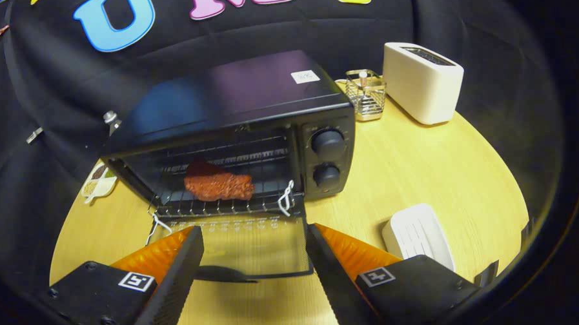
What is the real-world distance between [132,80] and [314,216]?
2.443 ft

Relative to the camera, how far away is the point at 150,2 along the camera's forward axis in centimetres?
34.8

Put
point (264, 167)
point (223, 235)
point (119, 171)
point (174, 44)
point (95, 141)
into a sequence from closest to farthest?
point (119, 171)
point (223, 235)
point (264, 167)
point (174, 44)
point (95, 141)

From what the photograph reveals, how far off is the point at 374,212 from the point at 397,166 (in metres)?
0.115

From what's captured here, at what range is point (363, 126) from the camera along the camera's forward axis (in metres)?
0.448

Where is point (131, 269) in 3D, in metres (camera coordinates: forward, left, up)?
(0.071, 0.075, -0.066)

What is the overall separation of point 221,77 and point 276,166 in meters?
0.194

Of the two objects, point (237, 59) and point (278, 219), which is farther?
point (237, 59)

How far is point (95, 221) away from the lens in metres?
0.329

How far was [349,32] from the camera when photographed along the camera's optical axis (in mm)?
603

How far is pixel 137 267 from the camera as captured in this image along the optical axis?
0.245 feet

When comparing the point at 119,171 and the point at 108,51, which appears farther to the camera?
the point at 108,51

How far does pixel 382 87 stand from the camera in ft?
1.349

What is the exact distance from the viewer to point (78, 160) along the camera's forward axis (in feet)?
1.949

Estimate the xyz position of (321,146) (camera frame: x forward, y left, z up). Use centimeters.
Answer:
(22.1, -3.4, 1.9)

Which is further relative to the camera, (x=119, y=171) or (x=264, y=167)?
(x=264, y=167)

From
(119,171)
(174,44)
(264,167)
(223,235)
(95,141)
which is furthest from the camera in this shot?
(95,141)

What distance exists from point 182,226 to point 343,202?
26.9 cm

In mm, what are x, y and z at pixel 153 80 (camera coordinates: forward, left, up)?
(564, 459, 320)

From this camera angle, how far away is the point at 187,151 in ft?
1.187

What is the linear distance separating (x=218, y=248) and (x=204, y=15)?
69.9cm

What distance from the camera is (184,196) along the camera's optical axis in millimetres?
327

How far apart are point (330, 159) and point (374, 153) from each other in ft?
0.619
